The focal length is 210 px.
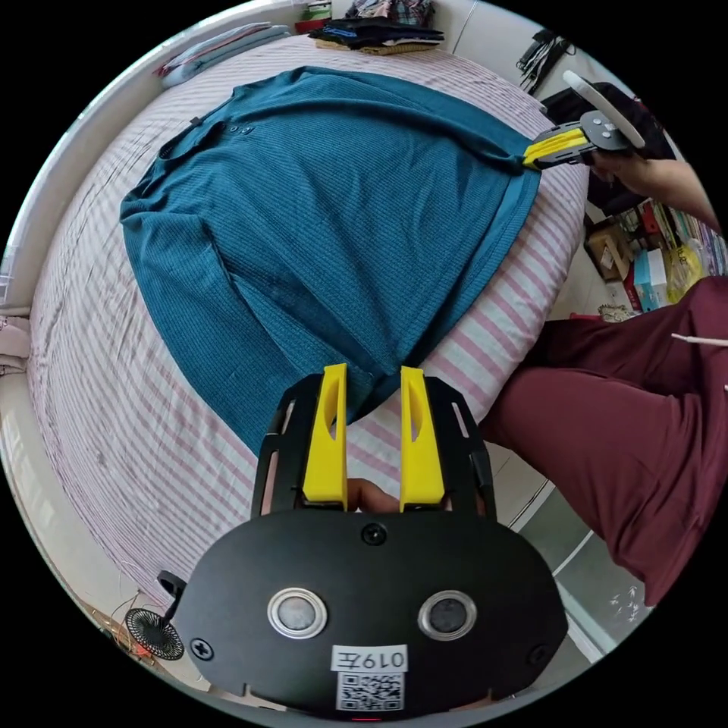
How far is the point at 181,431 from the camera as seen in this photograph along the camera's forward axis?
0.29 meters

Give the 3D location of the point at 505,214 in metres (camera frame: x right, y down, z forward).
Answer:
(0.236, -0.264, 0.259)

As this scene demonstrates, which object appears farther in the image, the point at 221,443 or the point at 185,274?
the point at 221,443

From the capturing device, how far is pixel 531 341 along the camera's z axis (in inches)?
12.12

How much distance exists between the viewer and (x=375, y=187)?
262 mm

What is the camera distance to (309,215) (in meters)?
0.26

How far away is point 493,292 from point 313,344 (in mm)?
280

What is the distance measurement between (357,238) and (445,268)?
0.13 metres

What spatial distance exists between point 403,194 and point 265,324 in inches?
11.38

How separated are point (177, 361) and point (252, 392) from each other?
0.15 m

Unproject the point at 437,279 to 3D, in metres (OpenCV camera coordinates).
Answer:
(0.102, -0.130, 0.279)

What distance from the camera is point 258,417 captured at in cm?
29.5

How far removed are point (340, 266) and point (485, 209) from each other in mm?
267

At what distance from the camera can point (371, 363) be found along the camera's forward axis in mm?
284

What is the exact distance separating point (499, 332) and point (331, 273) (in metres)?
0.26

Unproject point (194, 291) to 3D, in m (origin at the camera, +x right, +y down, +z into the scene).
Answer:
(-0.264, -0.121, 0.252)

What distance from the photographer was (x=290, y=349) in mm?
269

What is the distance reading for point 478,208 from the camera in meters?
0.26

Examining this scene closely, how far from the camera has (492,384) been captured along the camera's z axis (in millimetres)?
303
